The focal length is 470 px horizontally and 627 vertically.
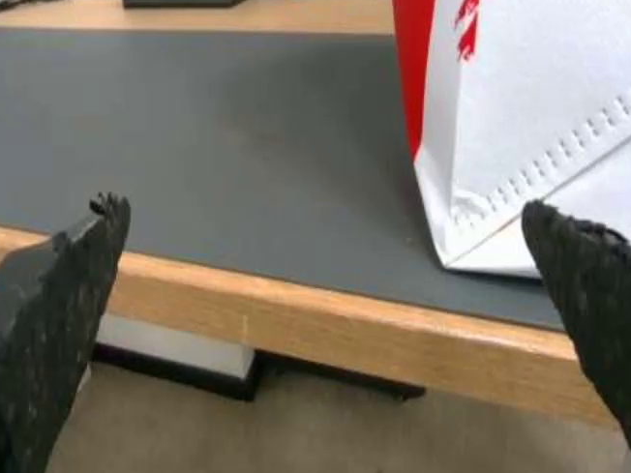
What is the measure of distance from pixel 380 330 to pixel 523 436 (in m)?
1.055

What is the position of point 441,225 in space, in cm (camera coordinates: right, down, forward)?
(5.9, -0.4, 22.8)

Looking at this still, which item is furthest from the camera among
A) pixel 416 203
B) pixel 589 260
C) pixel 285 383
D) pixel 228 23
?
pixel 285 383

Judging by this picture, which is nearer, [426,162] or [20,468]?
[20,468]

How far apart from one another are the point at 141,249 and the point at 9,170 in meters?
0.148

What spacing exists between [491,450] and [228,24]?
0.902 metres

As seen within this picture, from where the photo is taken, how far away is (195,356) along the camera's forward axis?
1243 millimetres

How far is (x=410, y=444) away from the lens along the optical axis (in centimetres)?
111.1

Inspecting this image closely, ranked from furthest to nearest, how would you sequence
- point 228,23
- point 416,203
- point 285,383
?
point 285,383
point 228,23
point 416,203

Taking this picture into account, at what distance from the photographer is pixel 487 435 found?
3.679ft

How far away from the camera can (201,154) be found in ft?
1.065

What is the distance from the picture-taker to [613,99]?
0.185m

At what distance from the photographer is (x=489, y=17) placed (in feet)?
0.631

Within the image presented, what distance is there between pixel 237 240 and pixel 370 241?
7.0 cm

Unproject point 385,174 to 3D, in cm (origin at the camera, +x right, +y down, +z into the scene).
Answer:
(4.3, -2.9, 29.6)

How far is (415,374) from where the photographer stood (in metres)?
0.222

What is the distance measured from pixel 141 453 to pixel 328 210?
1.034 metres

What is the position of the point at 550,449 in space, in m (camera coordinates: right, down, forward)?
(0.522, 0.357, 1.096)

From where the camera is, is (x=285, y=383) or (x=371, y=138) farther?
(x=285, y=383)

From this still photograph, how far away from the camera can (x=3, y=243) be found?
0.259m

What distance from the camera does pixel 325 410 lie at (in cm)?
118.4

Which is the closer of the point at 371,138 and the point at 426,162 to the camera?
the point at 426,162

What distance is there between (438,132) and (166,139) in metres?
0.210
